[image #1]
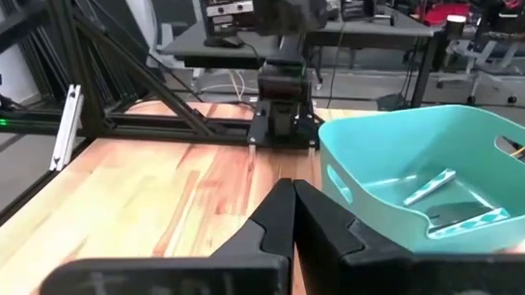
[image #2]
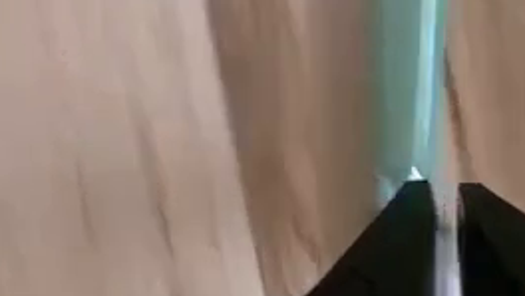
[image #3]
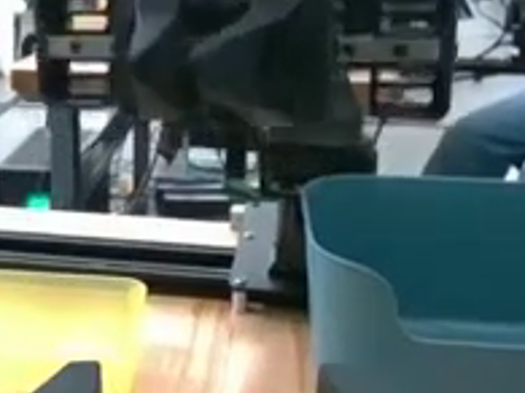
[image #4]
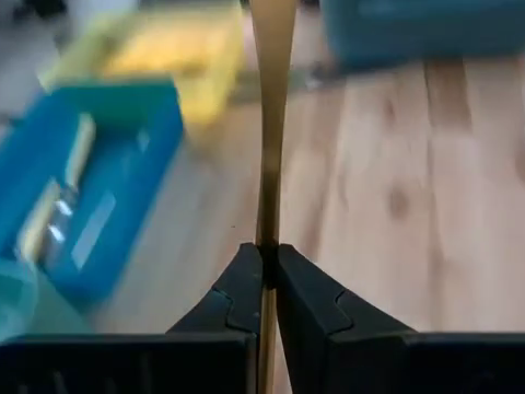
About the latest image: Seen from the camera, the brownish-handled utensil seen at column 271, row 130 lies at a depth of 9.5 centimeters.
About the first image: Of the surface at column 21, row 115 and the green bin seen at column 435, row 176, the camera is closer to the green bin seen at column 435, row 176.
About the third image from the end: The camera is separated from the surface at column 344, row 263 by 7.5 centimeters.
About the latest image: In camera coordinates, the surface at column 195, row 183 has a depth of 39.1 centimeters.
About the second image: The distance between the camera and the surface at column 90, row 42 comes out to 13.5 centimeters.
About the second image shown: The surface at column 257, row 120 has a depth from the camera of 13.3 centimeters.
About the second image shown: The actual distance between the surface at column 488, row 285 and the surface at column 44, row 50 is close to 9.7 centimeters.
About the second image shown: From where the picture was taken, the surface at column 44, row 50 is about 13.6 centimeters away.
